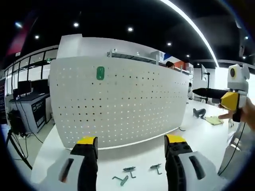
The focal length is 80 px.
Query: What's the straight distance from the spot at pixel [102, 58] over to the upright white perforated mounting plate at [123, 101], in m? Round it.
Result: 0.17 m
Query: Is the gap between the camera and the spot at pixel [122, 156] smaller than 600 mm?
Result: Yes
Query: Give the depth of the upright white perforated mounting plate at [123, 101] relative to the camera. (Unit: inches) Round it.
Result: 12 in
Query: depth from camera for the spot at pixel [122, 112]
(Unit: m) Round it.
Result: 0.31 m
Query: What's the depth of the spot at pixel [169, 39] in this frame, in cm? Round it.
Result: 240 cm
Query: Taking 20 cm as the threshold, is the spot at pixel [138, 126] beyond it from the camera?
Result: Yes
